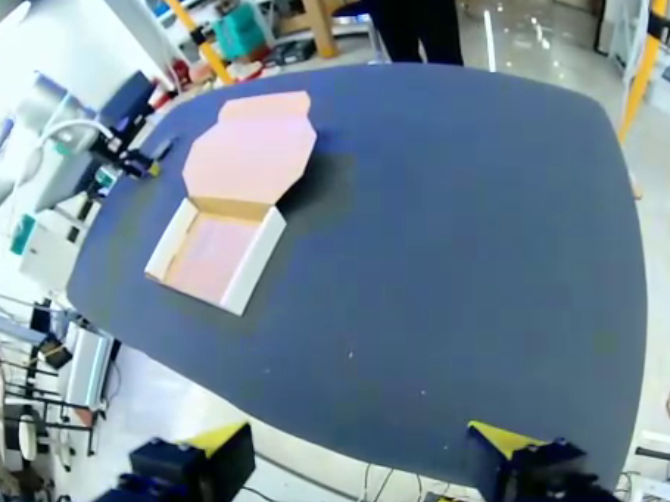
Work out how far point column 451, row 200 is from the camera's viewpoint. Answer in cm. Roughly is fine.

37

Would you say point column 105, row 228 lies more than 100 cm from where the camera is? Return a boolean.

False

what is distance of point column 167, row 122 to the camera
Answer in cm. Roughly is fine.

81

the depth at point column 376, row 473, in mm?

782

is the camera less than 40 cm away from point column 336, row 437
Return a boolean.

True

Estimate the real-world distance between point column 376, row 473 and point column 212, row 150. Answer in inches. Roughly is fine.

38

